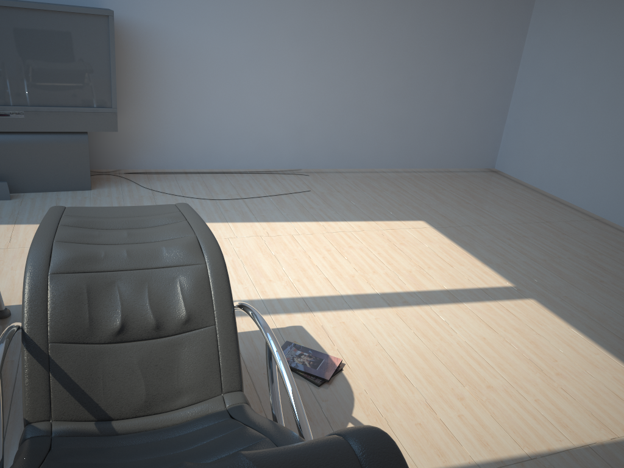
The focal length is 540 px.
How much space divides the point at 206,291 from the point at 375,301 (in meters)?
1.54

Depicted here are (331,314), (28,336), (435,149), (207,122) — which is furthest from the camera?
(435,149)

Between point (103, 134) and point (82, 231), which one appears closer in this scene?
point (82, 231)

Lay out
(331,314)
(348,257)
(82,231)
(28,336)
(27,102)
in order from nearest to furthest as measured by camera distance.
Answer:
(28,336) → (82,231) → (331,314) → (348,257) → (27,102)

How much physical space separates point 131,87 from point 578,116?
14.3 feet

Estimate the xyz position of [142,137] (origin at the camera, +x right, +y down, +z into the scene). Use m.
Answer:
(-1.59, -0.90, 5.05)

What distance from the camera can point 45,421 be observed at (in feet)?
5.47

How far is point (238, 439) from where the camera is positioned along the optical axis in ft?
4.56

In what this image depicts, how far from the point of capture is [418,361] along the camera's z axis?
9.19ft

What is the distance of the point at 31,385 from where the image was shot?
5.57 ft

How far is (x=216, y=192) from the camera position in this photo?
4.91m

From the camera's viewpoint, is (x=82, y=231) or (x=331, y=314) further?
(x=331, y=314)

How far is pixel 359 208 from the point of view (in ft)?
16.1

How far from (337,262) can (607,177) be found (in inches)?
122

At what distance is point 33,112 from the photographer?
4231 mm

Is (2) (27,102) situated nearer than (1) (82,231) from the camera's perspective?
No

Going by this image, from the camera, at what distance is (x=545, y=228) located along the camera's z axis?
16.2ft

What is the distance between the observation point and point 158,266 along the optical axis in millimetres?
2069

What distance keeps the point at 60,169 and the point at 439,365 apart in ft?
11.2

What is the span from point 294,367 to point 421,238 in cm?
213

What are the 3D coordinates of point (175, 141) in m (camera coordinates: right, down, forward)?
(-1.31, -0.89, 5.17)

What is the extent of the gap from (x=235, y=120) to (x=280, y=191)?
859 millimetres

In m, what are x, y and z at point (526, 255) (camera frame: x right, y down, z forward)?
(1.70, 0.17, 4.29)
